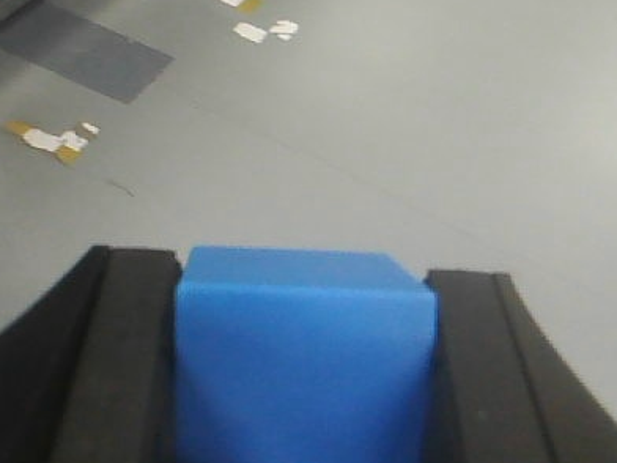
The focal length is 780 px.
How far away does the blue block at (302, 358) sit from the point where this was shot? Reply in plain English.
=> The range from the camera to the blue block at (302, 358) is 11 centimeters.
the depth at point (13, 107)? Reply in plain English.
=> The camera sees point (13, 107) at a depth of 139 centimeters.
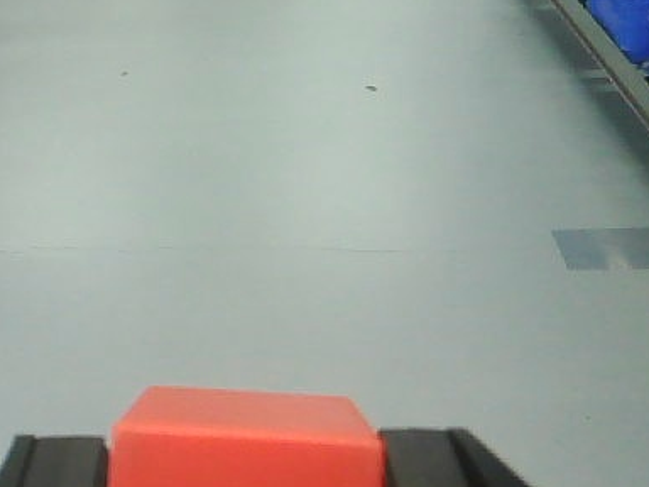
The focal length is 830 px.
How far away does point (610, 53) sit from the point where this was shot? Reply in plain English.
=> The range from the camera to point (610, 53) is 183 centimeters.
the depth at point (122, 5)? Reply in plain English.
=> The camera sees point (122, 5) at a depth of 277 centimeters.
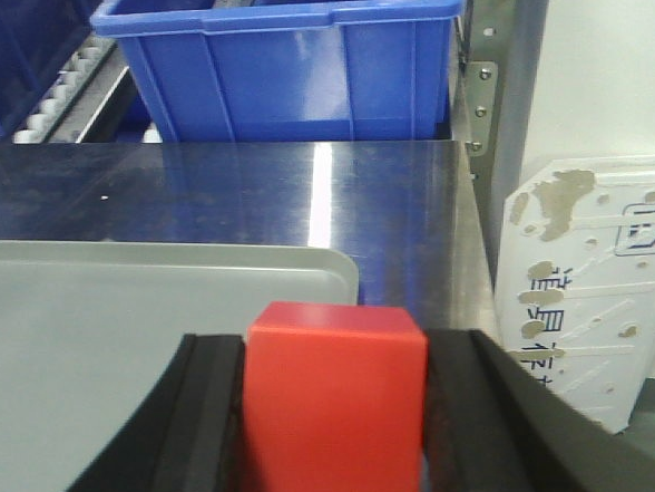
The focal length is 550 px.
How far away does the red block at (332, 399) sit from the point where this was shot? Reply in plain English.
=> The range from the camera to the red block at (332, 399) is 10 centimeters.
the depth at the grey tray at (144, 318)? Reply in plain English.
=> The camera sees the grey tray at (144, 318) at a depth of 39 centimeters.
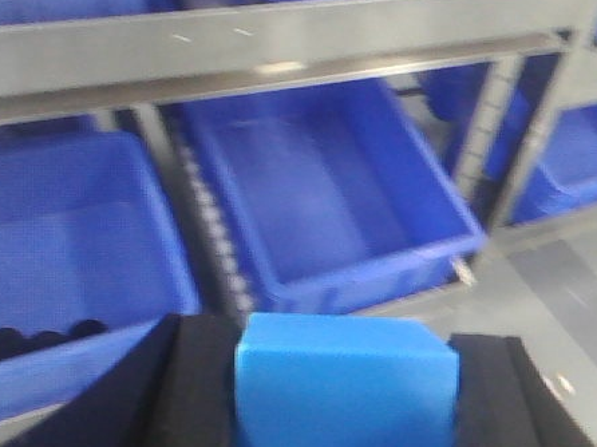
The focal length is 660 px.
How far away does the blue block at (344, 436) sit from the point where this was shot? Reply in plain English.
=> The range from the camera to the blue block at (344, 436) is 11 centimeters.
the depth at point (470, 351)? Reply in plain English.
=> The camera sees point (470, 351) at a depth of 10 centimeters.
